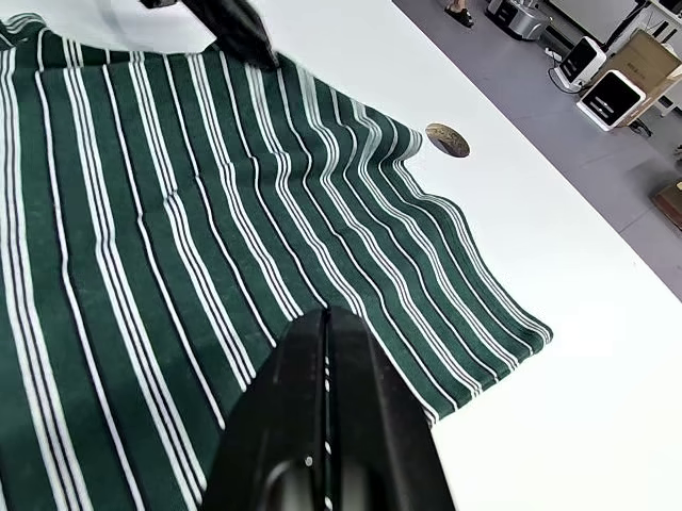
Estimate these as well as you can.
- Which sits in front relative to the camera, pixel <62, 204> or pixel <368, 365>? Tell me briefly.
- Pixel <368, 365> is the nearer one.
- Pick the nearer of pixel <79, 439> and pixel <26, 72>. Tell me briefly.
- That's pixel <79, 439>.
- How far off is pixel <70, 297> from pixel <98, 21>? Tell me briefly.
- ~27.0 centimetres
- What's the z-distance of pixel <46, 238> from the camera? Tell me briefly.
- Somewhere near 16.5 centimetres.
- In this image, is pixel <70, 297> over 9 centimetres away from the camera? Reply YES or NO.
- YES
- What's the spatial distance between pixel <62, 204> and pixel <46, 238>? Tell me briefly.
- roughly 2.3 centimetres
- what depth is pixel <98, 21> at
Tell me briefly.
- Its depth is about 27.3 centimetres.
